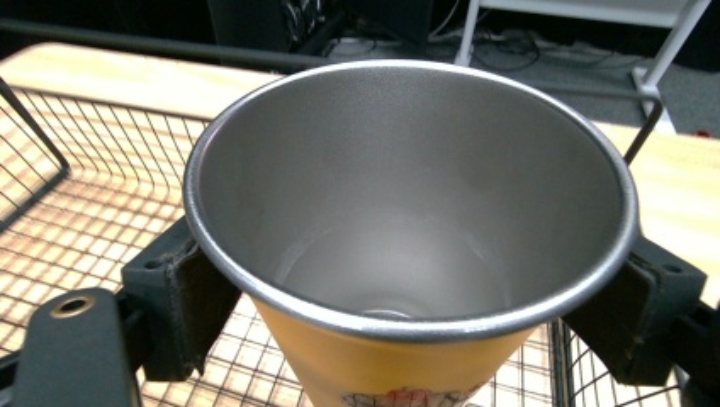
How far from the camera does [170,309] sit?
6.4 cm

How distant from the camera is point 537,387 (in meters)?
0.179

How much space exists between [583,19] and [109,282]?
2.111 m

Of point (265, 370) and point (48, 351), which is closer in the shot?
point (48, 351)

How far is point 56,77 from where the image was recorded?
0.391 m

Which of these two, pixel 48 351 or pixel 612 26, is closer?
pixel 48 351

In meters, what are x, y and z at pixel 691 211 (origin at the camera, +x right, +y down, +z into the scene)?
(0.228, 0.005, 0.252)

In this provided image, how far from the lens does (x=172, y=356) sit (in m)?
0.068

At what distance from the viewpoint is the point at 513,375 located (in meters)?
0.183

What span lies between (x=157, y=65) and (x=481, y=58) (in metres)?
1.537

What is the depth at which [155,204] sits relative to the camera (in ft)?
0.873

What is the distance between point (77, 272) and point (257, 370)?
0.139m

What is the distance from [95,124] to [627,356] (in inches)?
15.90

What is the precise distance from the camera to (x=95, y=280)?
22.5 centimetres

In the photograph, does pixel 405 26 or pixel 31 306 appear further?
pixel 405 26

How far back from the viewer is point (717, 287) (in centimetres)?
21.4

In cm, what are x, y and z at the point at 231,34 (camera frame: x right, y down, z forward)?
(-47.1, -62.3, 135.5)

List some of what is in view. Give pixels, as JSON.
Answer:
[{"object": "tapered cup", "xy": [408, 255]}]
